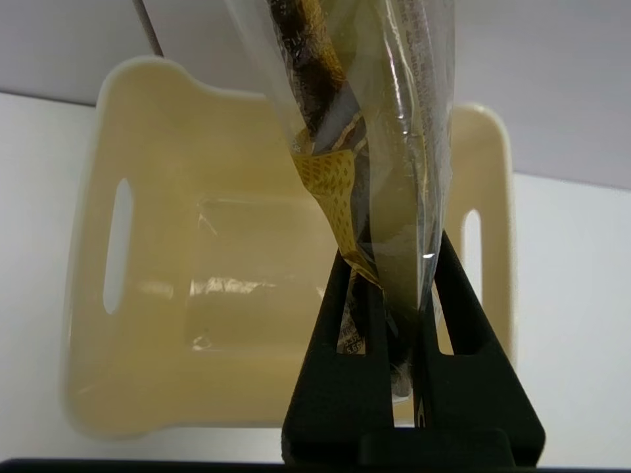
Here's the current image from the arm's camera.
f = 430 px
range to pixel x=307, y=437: 7 cm
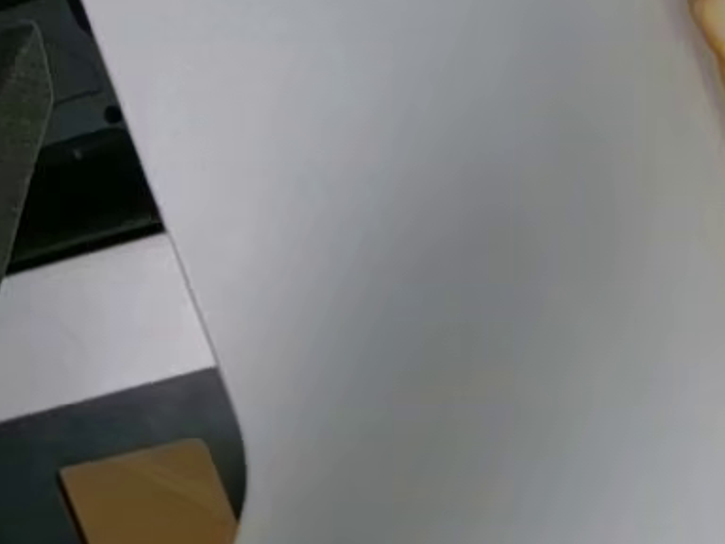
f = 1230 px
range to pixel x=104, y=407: 45 cm
